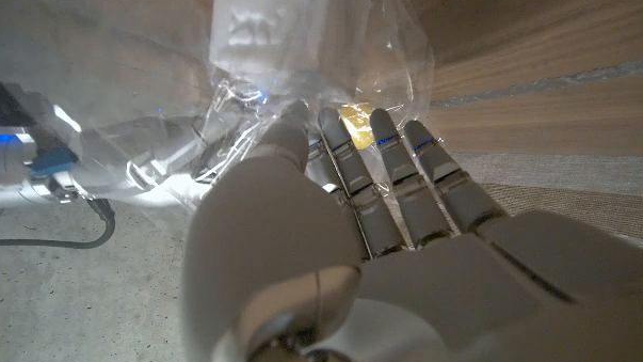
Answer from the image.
Question: I need to know: is the spot at column 498, row 33 over 22 centimetres from the camera? Return a boolean.
Answer: false

Question: Which of the spot at column 594, row 218 or the spot at column 530, row 191 is the shorter distance from the camera?
Answer: the spot at column 594, row 218

Question: How far back from the lens is the spot at column 575, row 96?
Answer: 18.6 centimetres

